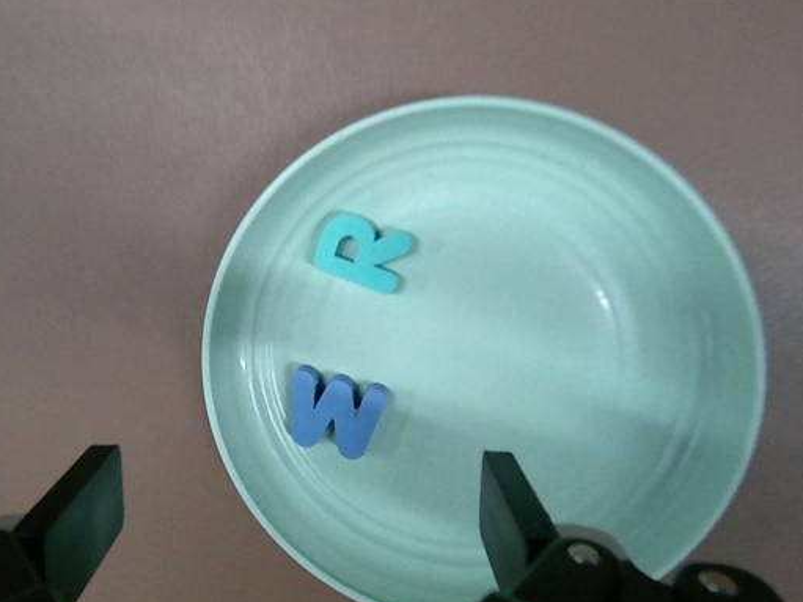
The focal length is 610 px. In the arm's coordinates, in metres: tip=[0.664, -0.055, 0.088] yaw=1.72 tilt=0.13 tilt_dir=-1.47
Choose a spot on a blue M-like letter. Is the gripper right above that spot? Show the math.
Blue M-like letter: pixel (333, 407)
Where the gripper would land: (342, 389)
Gap right in the image: about -0.004 m
Gap up in the image: about -0.008 m
Image right, in the arm's axes = (cos(yaw), sin(yaw)) = (cos(1.72), sin(1.72)) = (-0.149, 0.989)
Image up, in the arm's axes = (-sin(yaw), cos(yaw)) = (-0.989, -0.149)
Move = gap right * image right + gap up * image up = -0.004 * (-0.149, 0.989) + (-0.008) * (-0.989, -0.149) = (0.009, -0.003) m
Goal = tip + move = (0.664, -0.055) + (0.009, -0.003) = (0.673, -0.058) m
Length of the move = sqrt(0.009^2 + (-0.003)^2) = 0.009 m
Lined up (within 0.02 m)? 0.009 < 0.02, so yes
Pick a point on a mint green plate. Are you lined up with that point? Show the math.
Mint green plate: pixel (568, 326)
Where the gripper would land: (342, 389)
Gap right in the image: about 0.088 m
Gap up in the image: about 0.025 m
Image right, in the arm's axes = (cos(yaw), sin(yaw)) = (cos(1.72), sin(1.72)) = (-0.149, 0.989)
Image up, in the arm's axes = (-sin(yaw), cos(yaw)) = (-0.989, -0.149)
Move = gap right * image right + gap up * image up = 0.088 * (-0.149, 0.989) + 0.025 * (-0.989, -0.149) = (-0.038, 0.083) m
Goal = tip + move = (0.664, -0.055) + (-0.038, 0.083) = (0.626, 0.028) m
Length of the move = sqrt((-0.038)^2 + 0.083^2) = 0.091 m
Lined up (within 0.02 m)? 0.091 >= 0.02, so no
